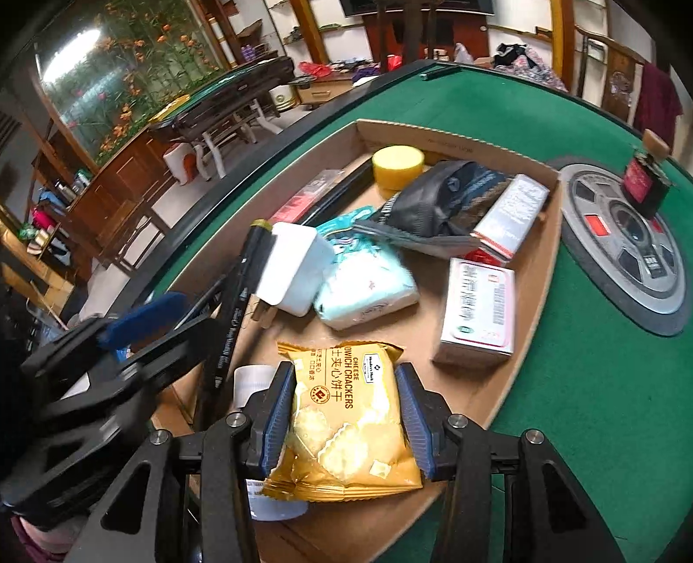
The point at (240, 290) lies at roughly 15 cm from the camera.
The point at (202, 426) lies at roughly 13 cm from the camera.
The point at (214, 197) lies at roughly 28 cm from the camera.
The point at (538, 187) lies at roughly 15 cm from the camera.
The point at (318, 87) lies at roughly 196 cm from the camera.
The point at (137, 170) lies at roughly 183 cm from the camera.
